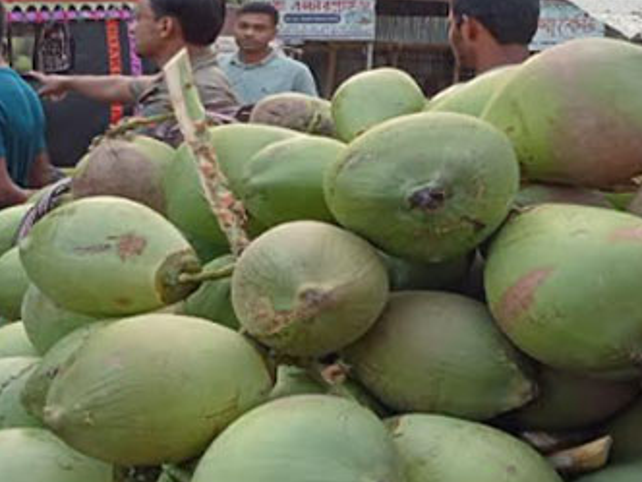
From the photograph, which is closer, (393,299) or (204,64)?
(393,299)

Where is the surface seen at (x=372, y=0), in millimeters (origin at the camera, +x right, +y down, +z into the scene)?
(604, -2866, 12971)

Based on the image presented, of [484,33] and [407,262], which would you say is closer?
[407,262]

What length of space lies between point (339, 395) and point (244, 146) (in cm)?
45

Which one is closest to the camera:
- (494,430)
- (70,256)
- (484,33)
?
(494,430)

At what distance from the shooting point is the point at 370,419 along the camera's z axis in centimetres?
107

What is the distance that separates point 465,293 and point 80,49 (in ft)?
21.0

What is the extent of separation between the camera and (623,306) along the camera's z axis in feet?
3.53

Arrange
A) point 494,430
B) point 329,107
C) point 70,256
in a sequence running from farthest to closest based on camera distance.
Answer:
point 329,107
point 70,256
point 494,430

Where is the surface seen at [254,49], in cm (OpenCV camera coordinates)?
(-35, -100, 562)

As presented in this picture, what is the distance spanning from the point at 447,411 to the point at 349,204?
0.81 ft

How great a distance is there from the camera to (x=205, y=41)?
3.93 meters

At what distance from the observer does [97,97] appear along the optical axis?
450cm

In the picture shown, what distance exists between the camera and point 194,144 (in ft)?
4.60

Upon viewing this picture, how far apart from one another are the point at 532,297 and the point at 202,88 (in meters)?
2.45

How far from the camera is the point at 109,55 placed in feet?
24.2

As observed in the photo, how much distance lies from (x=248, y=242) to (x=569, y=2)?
43.5ft

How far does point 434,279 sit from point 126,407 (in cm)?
41

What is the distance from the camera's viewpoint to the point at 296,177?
1324mm

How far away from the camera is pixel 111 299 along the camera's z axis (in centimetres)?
130

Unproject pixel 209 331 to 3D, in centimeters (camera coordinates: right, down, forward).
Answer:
(-12, 10, 116)

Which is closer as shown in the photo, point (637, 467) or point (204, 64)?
point (637, 467)

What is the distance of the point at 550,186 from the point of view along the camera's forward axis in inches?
52.8
